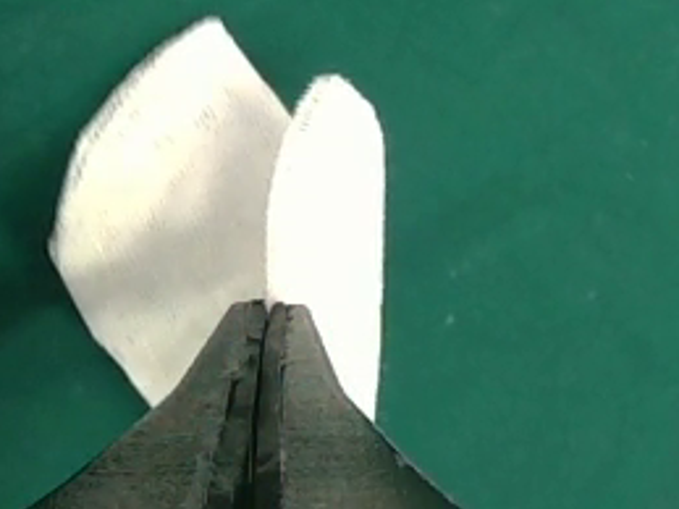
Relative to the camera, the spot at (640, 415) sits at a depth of 0.345 m.
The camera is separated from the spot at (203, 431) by 0.098 m.
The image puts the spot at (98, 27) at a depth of 0.148 m.
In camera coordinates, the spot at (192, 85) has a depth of 0.160 m.
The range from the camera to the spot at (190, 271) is 0.170 m.
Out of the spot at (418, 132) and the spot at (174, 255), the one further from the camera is the spot at (418, 132).
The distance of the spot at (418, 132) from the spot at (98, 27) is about 0.082 m.
